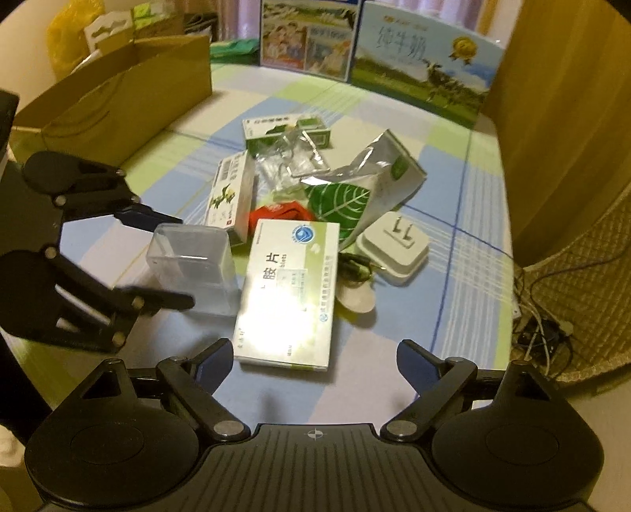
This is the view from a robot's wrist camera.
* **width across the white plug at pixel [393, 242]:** 6.2 cm
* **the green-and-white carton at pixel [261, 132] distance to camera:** 35.3 cm
